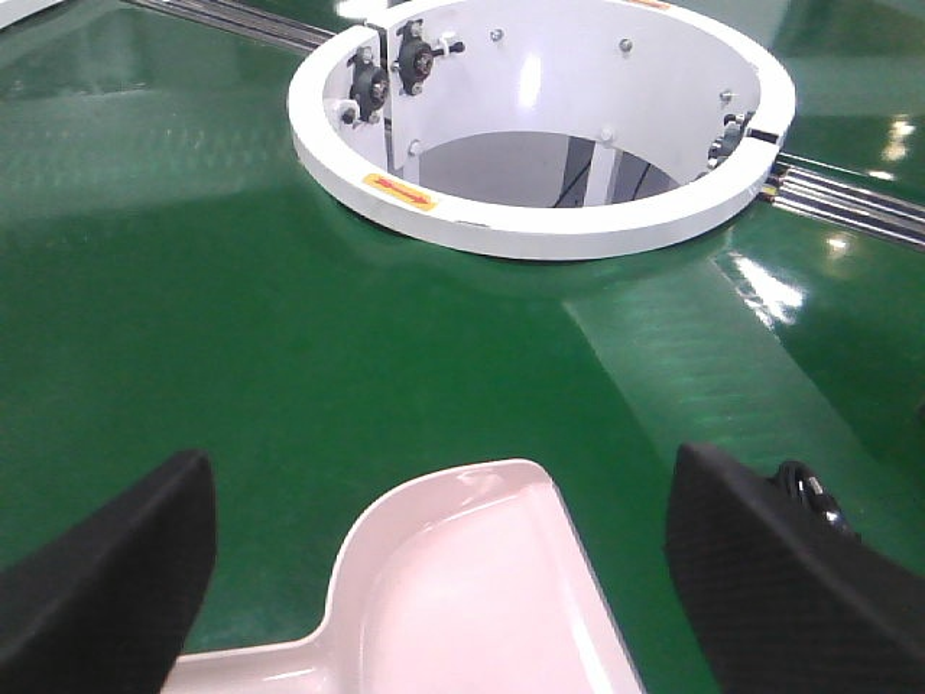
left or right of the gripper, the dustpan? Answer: Right
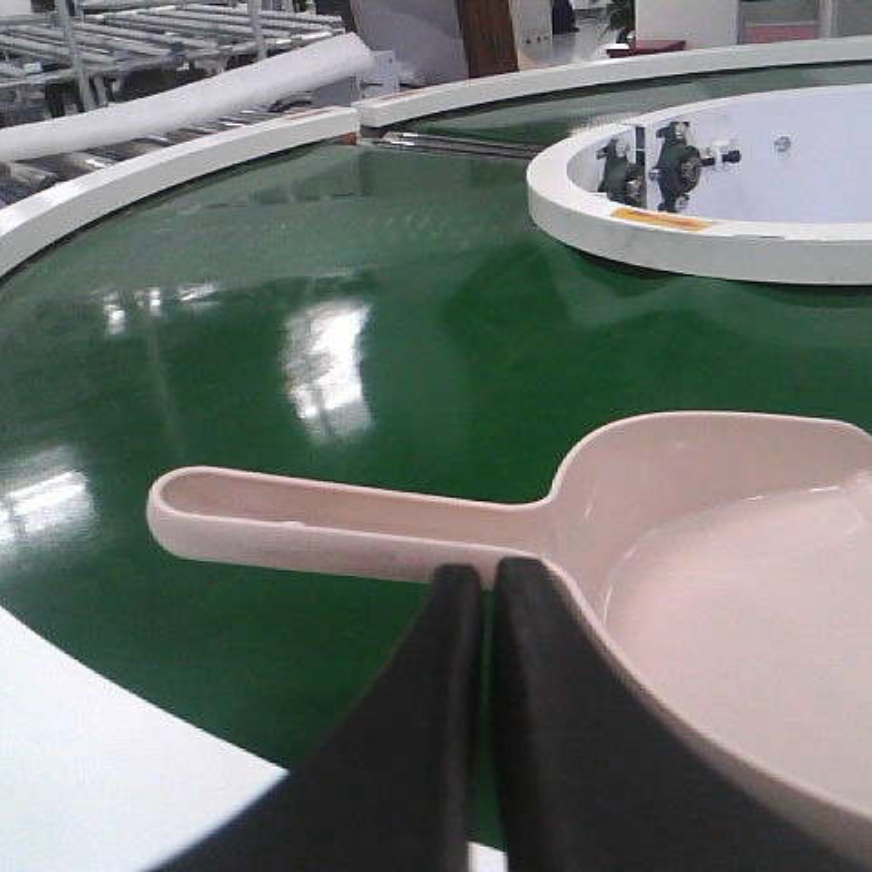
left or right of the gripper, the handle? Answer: Left
